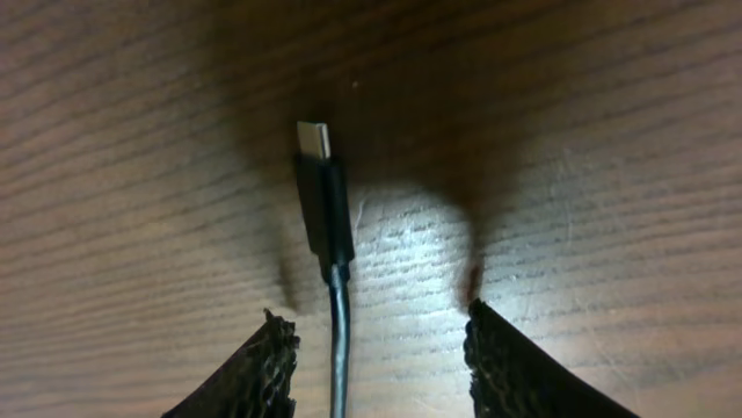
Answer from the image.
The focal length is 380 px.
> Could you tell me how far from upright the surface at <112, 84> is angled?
90 deg.
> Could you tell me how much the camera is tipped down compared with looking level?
57 deg.
